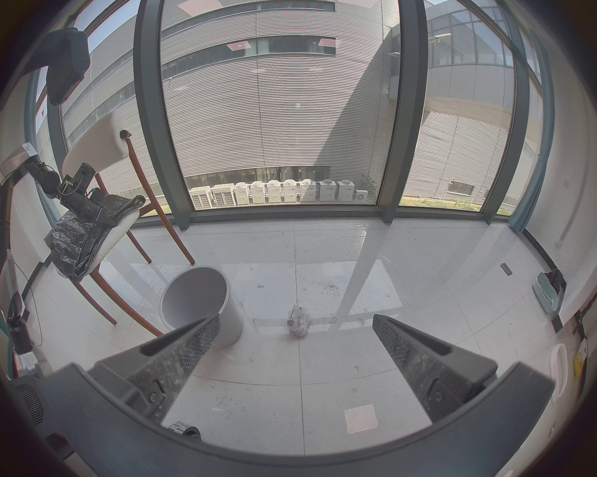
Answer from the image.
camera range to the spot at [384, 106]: 68 centimetres
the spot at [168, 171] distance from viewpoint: 79 centimetres
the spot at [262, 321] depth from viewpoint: 57 centimetres
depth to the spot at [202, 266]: 48 centimetres
